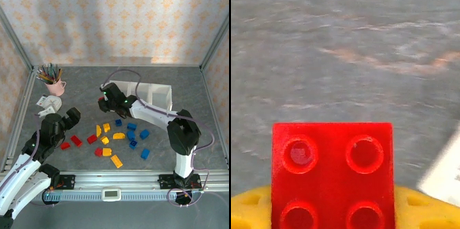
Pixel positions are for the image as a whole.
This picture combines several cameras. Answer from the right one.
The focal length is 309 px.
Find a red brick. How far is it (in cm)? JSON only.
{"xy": [332, 199], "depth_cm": 7.5}
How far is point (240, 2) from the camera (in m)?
0.290
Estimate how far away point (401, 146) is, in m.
0.222
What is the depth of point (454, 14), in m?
0.247
